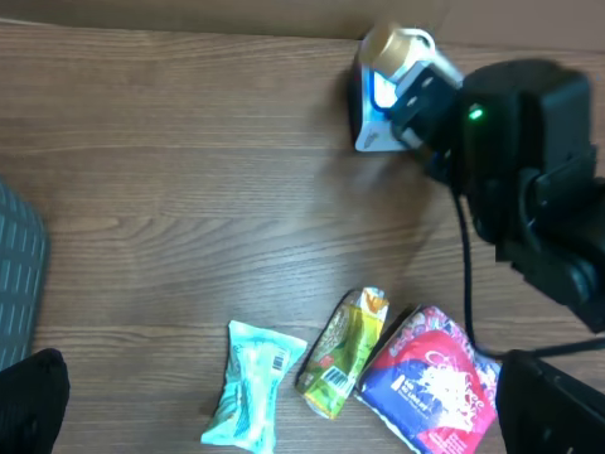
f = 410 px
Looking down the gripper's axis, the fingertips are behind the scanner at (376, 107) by 40.9 cm.
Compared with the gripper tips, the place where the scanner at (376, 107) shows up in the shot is higher.
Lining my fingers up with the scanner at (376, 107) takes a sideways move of 11.3 cm right.
